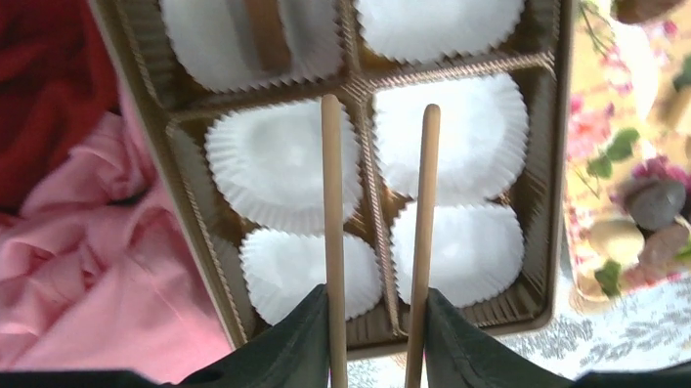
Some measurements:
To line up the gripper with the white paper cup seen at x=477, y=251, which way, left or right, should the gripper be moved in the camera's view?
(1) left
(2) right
(2) right
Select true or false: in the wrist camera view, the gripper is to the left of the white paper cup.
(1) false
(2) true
(2) true
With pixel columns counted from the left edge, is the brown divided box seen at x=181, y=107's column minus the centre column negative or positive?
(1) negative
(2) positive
(1) negative
